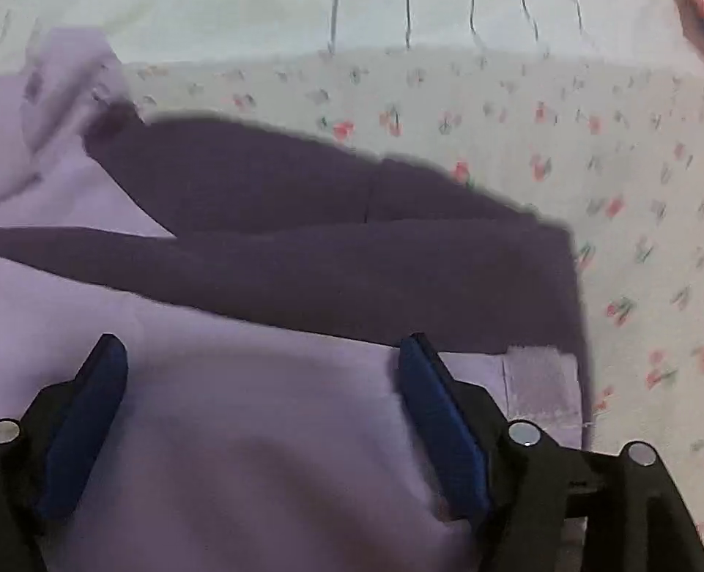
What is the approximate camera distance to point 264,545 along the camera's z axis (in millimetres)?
80

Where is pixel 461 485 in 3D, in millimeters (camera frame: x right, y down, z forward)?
(22, 38, 79)

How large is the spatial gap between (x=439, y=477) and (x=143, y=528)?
0.202ft

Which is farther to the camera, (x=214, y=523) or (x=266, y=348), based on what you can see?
(x=266, y=348)

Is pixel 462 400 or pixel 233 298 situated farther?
pixel 233 298

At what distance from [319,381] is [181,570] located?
54mm

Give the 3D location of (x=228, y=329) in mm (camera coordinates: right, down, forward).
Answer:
(-31, 11, 113)

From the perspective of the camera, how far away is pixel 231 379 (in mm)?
103

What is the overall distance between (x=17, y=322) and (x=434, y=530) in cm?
11.7

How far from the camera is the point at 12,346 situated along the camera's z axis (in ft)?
0.313

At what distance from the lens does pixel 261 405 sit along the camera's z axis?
0.327 feet

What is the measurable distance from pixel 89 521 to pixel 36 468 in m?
0.023

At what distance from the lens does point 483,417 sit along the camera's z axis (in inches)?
3.35

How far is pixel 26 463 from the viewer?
0.192 ft

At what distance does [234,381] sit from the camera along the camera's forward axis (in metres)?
0.103

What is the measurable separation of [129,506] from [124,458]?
1.1 centimetres

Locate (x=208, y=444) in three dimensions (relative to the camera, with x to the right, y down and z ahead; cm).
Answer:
(-3.0, 3.5, 9.1)

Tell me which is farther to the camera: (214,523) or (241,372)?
(241,372)

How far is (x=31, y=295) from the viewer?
10.5 centimetres

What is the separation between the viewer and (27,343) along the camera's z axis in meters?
0.097

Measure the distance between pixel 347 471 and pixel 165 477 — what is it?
0.039 metres
